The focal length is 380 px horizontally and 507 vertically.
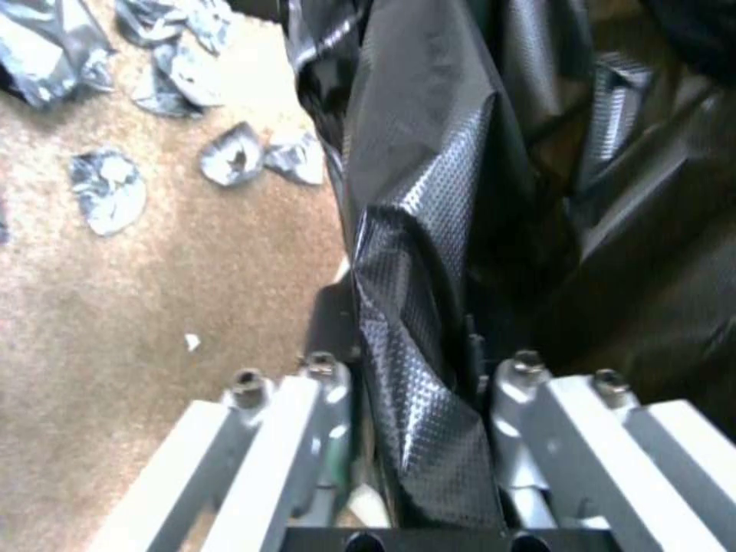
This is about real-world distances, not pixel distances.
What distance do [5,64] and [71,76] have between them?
1.41 inches

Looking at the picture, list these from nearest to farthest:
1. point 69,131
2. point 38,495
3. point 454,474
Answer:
point 454,474
point 38,495
point 69,131

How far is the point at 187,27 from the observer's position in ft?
1.24

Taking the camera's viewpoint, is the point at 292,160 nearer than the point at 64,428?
No

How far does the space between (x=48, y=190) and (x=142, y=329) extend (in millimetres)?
113

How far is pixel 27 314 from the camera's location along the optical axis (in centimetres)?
26.9

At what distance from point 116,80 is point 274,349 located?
236 millimetres

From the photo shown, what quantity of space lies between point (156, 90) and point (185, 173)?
0.07 meters

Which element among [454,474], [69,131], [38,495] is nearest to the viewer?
[454,474]

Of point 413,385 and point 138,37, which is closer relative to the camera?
point 413,385

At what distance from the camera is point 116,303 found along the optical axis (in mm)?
292

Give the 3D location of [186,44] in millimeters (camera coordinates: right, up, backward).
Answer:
(-184, 176, -372)

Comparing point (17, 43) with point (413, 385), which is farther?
point (17, 43)

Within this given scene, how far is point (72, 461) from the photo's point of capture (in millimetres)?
257

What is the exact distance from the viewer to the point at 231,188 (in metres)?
0.35

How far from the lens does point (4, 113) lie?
296 millimetres

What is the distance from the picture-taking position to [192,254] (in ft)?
1.06

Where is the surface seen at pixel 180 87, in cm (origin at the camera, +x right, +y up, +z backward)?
(-18.0, 13.6, -35.4)

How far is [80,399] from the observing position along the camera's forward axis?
268 mm

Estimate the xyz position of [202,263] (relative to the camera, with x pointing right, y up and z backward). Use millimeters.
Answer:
(-146, 9, -325)

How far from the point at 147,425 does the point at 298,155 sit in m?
0.23

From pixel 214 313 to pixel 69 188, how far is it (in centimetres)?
13.8

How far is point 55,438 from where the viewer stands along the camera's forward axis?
0.26 metres
